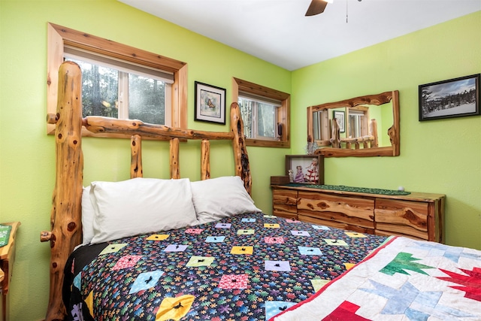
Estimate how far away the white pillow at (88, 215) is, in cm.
156.4
